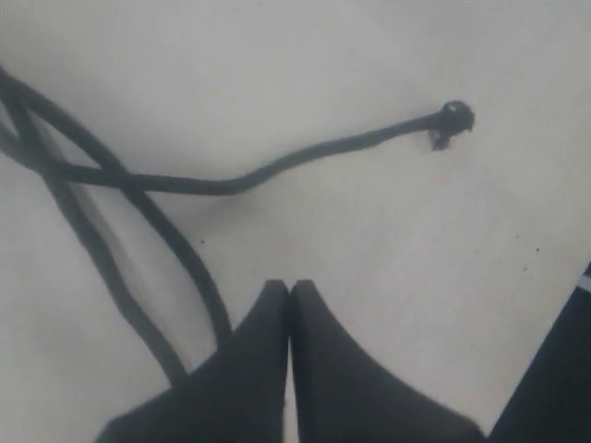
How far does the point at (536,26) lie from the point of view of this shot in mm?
Approximately 256 millimeters.
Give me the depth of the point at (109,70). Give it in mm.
Approximately 198 millimeters.
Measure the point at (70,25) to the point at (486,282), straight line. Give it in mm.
Approximately 231 millimeters.
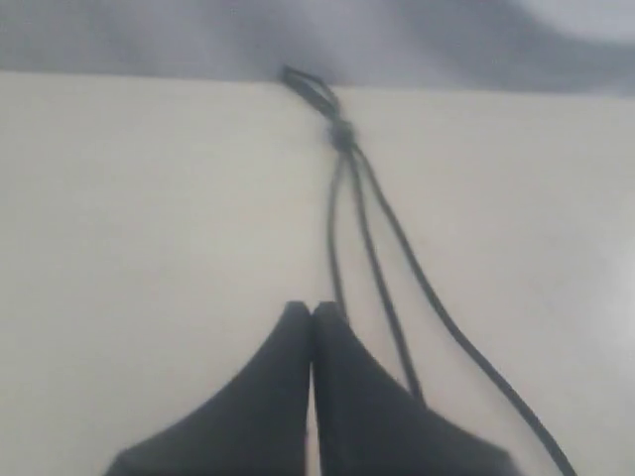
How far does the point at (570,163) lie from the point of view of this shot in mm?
Approximately 647 millimeters.
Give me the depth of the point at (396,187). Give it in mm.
Approximately 515 millimeters.
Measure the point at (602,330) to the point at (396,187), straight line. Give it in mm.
Approximately 227 millimeters.
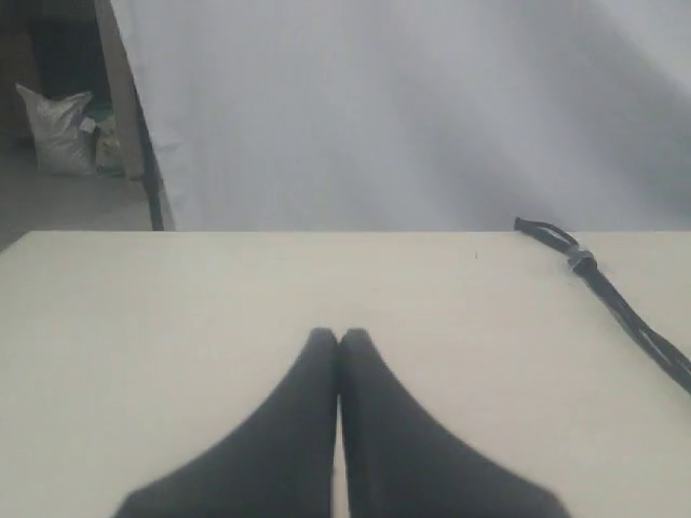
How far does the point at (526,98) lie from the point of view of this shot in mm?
Approximately 915 millimeters.
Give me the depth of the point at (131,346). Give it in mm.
Approximately 484 millimeters.
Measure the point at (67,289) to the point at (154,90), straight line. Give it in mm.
Approximately 377 millimeters.
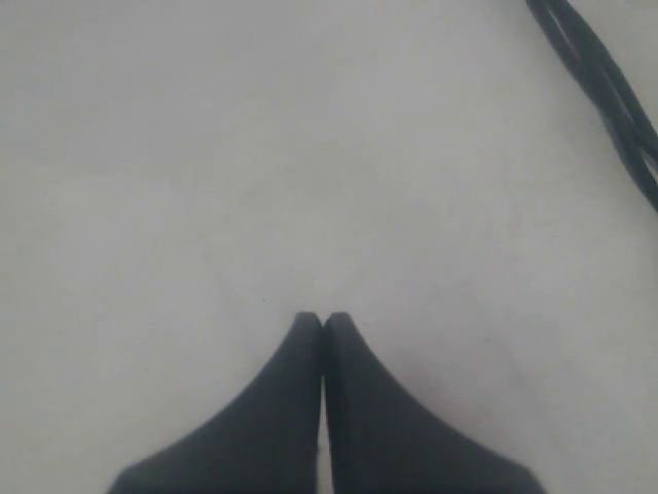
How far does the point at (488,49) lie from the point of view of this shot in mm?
Approximately 318 millimeters.
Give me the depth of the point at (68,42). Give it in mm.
Approximately 389 millimeters.
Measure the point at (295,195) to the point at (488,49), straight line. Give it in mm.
Approximately 151 millimeters.
